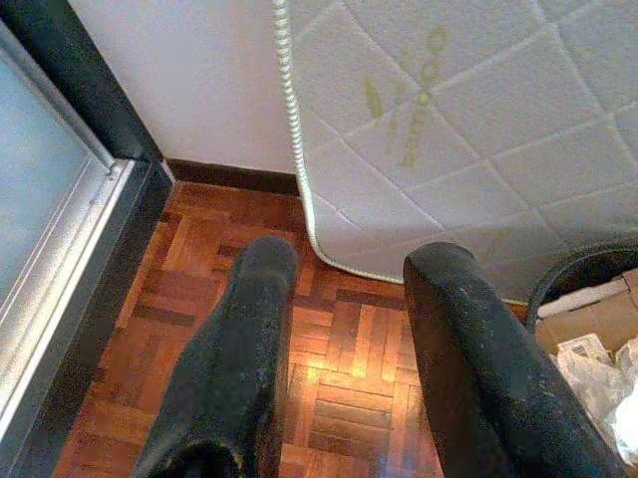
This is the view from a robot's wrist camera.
Is pixel [246, 350] at less than 10 cm from the camera? Yes or no? Yes
Is pixel [181, 42] at less than 24 cm from the camera? Yes or no? No
Is pixel [186, 14] at less than 40 cm from the camera? Yes or no? No
Is pixel [144, 235] at less than 40 cm from the camera? Yes or no? No
Is pixel [429, 81] at less than 60 cm from the camera? Yes or no? Yes
Is pixel [87, 340] at less than 200 cm from the camera? Yes or no? Yes
Depth of pixel [186, 165] from the viewer? 82.0 cm
